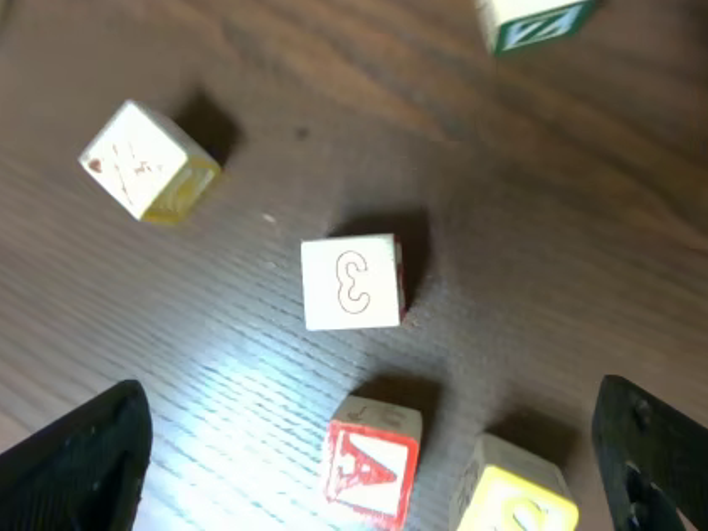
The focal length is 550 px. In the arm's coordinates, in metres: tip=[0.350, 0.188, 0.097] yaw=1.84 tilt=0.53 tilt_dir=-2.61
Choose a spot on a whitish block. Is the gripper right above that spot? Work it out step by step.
Whitish block: at (354, 293)
Where the gripper would land: (405, 344)
Gap right in the image ~ -0.014 m
Gap up in the image ~ 0.020 m
Image right, in the arm's axes = (cos(yaw), sin(yaw)) = (cos(1.84), sin(1.84)) = (-0.266, 0.964)
Image up, in the arm's axes = (-sin(yaw), cos(yaw)) = (-0.964, -0.266)
Move = gap right * image right + gap up * image up = -0.014 * (-0.266, 0.964) + 0.020 * (-0.964, -0.266) = (-0.016, -0.019) m
Goal = tip + move = (0.350, 0.188) + (-0.016, -0.019) = (0.334, 0.169) m
Distance to move = sqrt((-0.016)**2 + (-0.019)**2) = 0.025 m
Lined up (within 0.02 m)? 0.025 >= 0.02, so no
